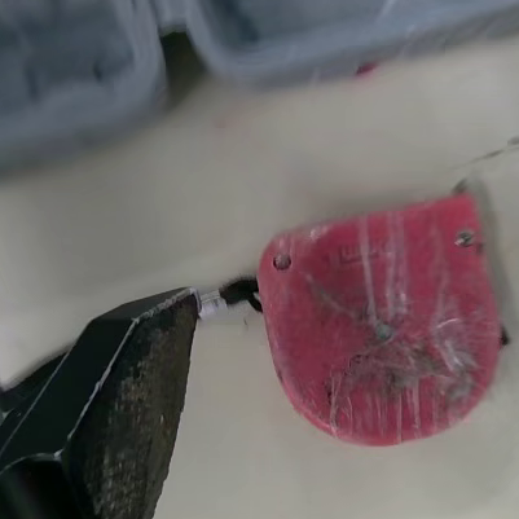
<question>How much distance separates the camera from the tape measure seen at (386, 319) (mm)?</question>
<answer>115</answer>
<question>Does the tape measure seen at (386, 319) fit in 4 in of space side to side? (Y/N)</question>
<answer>Y</answer>
